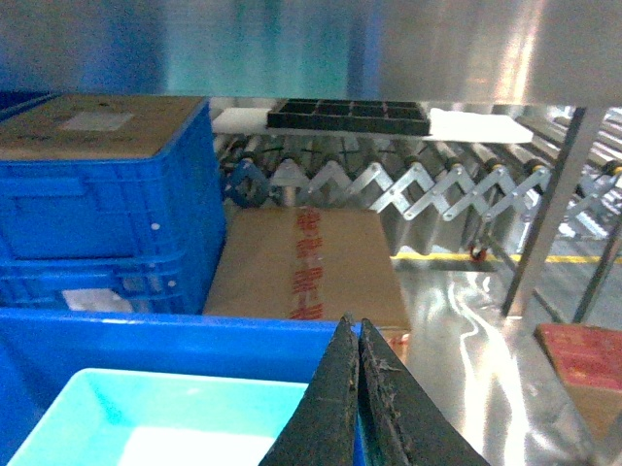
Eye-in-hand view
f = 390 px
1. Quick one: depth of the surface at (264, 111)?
128.8cm
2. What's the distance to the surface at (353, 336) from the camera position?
9.1cm
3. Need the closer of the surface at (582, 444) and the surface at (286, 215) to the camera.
the surface at (582, 444)
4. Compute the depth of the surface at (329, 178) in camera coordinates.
104.3cm
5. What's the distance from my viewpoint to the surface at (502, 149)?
111.5cm
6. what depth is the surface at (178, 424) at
49.5cm
